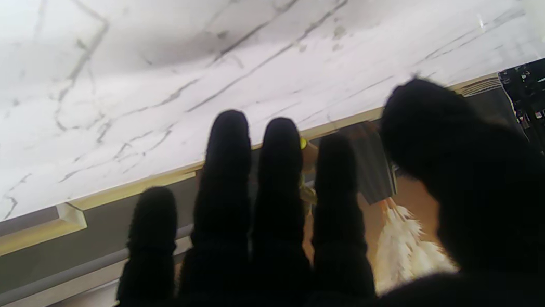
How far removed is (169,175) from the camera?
0.551m

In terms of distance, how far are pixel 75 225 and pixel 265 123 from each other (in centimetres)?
43.5

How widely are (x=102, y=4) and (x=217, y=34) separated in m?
0.045

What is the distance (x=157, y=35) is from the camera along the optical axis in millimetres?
116

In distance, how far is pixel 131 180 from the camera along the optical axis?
33.7 cm

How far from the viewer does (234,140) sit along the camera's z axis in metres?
0.116

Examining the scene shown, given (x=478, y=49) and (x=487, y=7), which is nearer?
(x=487, y=7)

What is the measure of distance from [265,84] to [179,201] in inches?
17.33

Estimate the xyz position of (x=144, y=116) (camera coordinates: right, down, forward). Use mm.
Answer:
(-81, -23, 183)

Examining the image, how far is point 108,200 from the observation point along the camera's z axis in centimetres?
52.6

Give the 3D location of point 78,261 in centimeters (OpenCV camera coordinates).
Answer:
(-34.0, 19.0, 49.6)

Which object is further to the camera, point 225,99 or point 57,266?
point 57,266

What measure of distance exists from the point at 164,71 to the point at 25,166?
0.142m

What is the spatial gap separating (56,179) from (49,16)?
20.8 centimetres

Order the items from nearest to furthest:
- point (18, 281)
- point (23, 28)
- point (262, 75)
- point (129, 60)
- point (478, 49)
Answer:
1. point (23, 28)
2. point (129, 60)
3. point (262, 75)
4. point (478, 49)
5. point (18, 281)

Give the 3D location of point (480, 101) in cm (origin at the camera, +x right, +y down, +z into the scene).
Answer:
(58.5, -14.7, 78.1)

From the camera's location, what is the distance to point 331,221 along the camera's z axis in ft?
0.380

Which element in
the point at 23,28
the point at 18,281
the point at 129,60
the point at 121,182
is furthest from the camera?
the point at 18,281

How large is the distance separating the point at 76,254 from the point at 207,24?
54.6 cm

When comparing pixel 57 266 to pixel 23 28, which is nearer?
pixel 23 28

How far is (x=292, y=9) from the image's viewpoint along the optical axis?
0.411 ft

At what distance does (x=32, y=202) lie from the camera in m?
0.294

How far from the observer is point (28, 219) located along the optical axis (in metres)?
0.473
